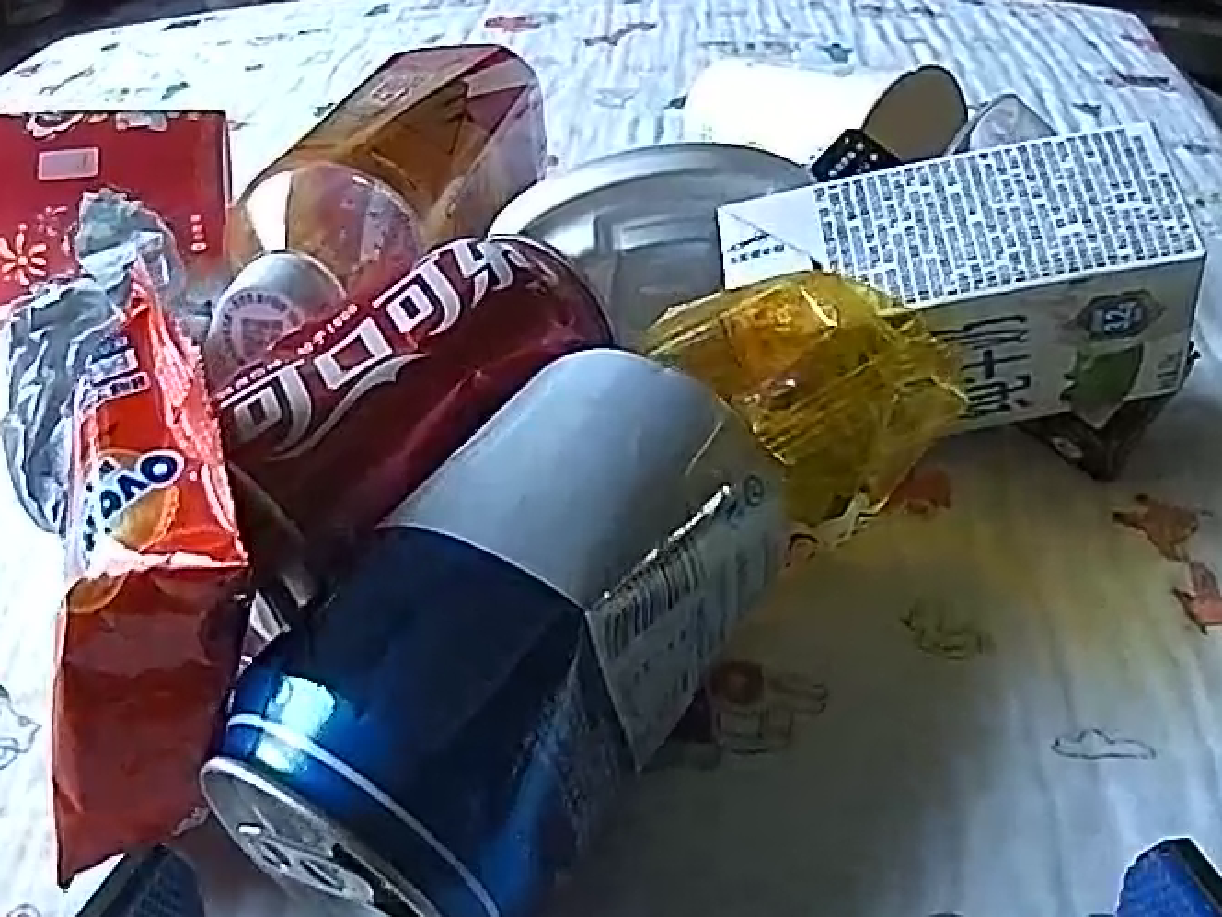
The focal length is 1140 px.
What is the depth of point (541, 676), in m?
0.172
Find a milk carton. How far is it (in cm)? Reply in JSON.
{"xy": [987, 260], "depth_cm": 23.1}
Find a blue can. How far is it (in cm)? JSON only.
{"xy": [508, 684], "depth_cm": 16.9}
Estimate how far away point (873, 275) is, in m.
0.239
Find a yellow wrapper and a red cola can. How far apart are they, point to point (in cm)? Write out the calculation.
Yellow wrapper: pixel (803, 389), depth ≈ 21.3 cm
Red cola can: pixel (398, 389), depth ≈ 22.5 cm
Difference across the image ≈ 8.0 cm
Depth difference = 22.5 - 21.3 = 1.2 cm
Straight-line distance = √(difference across the image² + depth difference²) = √(8.0² + 1.2²) = 8.1 cm
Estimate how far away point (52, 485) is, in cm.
24.3
